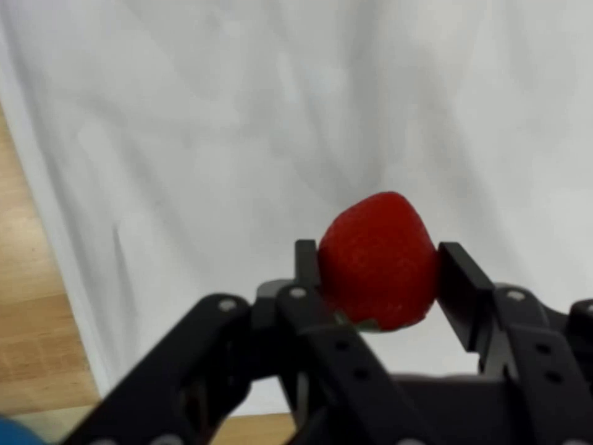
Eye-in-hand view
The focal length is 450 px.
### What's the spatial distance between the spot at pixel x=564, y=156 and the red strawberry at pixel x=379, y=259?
about 11.5 cm

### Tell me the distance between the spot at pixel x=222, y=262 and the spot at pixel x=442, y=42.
about 14.5 cm

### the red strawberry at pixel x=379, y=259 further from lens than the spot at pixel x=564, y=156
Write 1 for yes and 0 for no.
0

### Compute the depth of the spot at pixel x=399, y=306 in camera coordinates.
about 15.4 cm

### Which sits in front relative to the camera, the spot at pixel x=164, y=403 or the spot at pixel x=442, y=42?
the spot at pixel x=164, y=403

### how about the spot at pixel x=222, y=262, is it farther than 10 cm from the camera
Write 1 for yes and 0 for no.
1

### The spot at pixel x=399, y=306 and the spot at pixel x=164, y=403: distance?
about 9.2 cm

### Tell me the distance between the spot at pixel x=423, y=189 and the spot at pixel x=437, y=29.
about 6.9 cm

